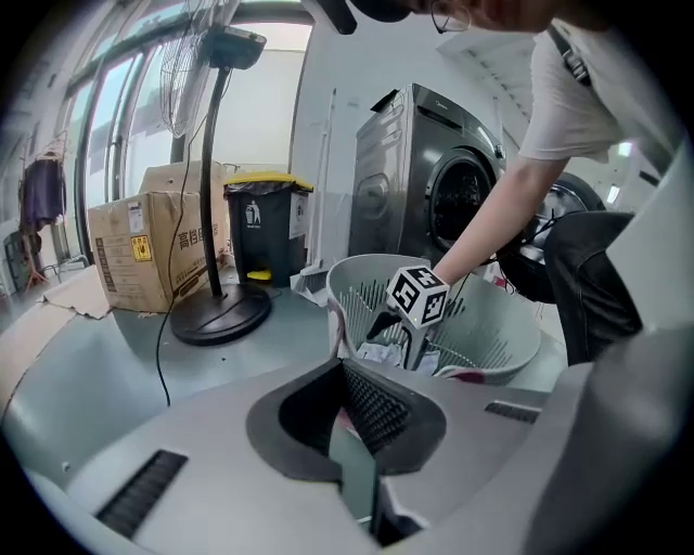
### How far is the washing machine at 434,195 from point 242,273? Roughly is fine.
36 inches

### How far is point 267,190 from point 211,209? Roughly is fine.
19 inches

### How far is point 367,317 from point 487,325? Roughly is fine.
11 inches

### How far is point 380,310 from point 485,332? Roughly is fine.
10 inches

### Where along the depth axis is the washing machine at 434,195, counting from the camera? Roughly is fine.
17 inches

### Give the depth of point 211,209 relative to the camera. Roughly is fine.
29 inches

### Which one is more distant from the lens: point 242,273 or point 267,190?
point 242,273

